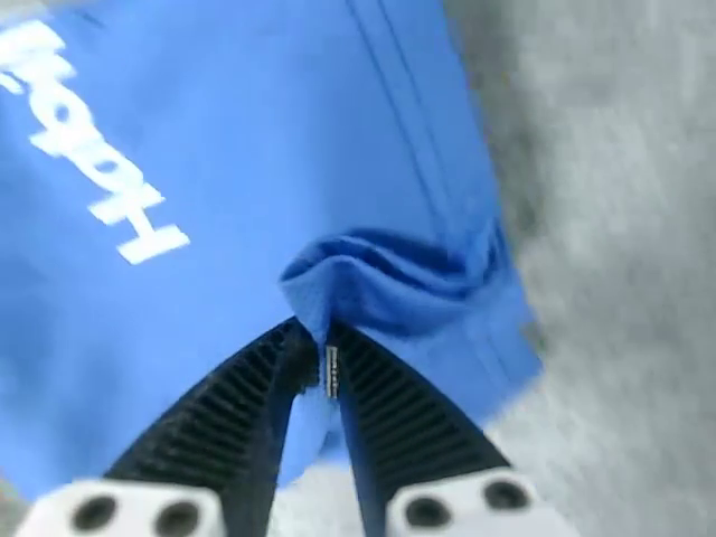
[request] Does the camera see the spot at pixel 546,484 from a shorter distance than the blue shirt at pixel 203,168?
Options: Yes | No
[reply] No
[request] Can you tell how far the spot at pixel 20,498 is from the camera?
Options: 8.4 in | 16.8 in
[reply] 8.4 in
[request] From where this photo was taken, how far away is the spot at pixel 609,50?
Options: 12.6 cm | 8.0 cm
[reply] 12.6 cm
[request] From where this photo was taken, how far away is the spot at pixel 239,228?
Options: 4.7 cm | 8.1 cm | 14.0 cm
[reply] 14.0 cm
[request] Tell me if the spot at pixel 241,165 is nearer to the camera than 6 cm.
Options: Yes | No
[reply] No
